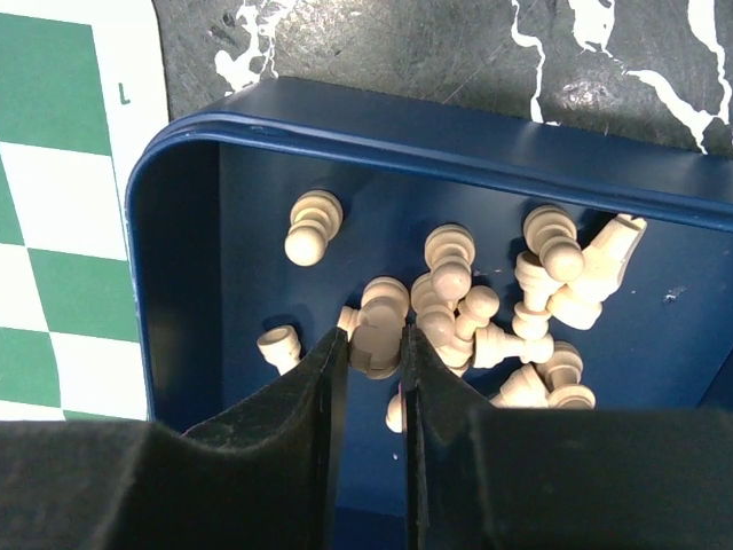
Tell me the distance from the viewpoint to the surface at (278, 425). In m, please. No need to be exact. Number only.

0.08

Any idea how far the surface at (96, 93) is from the surface at (395, 379) (m)? No need to be exact. Number only.

0.14

Could you estimate how far the surface at (278, 194) is from the camera (m)? No need to be exact. Number only.

0.16

What's the distance from my viewpoint to the surface at (395, 379) (m)? No need to be exact. Number only.

0.19

